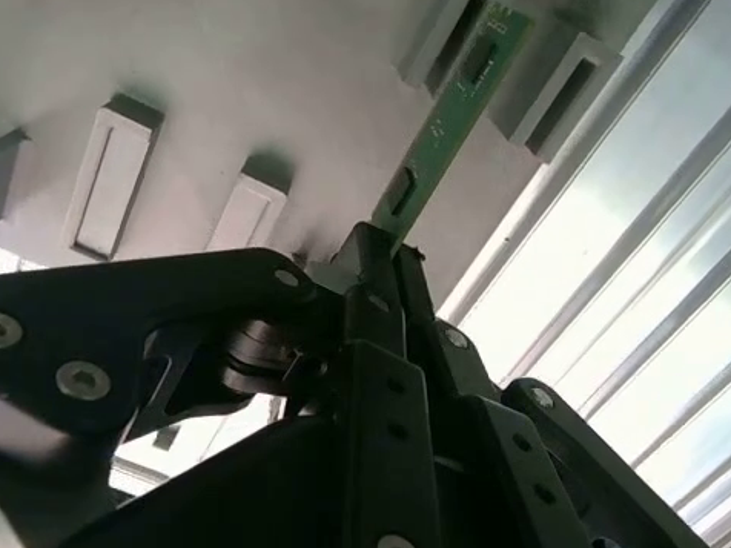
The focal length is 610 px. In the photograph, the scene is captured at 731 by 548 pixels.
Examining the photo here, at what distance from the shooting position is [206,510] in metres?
0.068

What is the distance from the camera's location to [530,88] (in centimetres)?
18.7

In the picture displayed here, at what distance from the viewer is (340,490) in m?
0.072

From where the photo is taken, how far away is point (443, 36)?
17.0 cm

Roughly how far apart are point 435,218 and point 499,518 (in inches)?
5.74

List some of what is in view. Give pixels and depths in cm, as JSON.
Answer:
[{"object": "ram", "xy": [459, 102], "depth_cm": 16.3}]

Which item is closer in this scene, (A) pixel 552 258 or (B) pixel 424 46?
(B) pixel 424 46

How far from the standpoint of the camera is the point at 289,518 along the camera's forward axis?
0.072 m

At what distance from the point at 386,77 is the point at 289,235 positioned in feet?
0.209

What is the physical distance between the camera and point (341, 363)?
99 mm

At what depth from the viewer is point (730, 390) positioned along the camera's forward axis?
10.53 inches

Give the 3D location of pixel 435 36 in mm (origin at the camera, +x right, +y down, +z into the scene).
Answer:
(19, -66, 172)

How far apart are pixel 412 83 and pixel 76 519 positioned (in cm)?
14.6

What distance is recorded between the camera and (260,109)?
198 mm

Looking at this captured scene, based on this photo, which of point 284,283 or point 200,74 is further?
point 200,74

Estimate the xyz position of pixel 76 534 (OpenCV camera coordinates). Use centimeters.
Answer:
(-3.0, 2.7, 6.0)

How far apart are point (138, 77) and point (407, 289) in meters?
0.116

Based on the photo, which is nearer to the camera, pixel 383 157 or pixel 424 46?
pixel 424 46
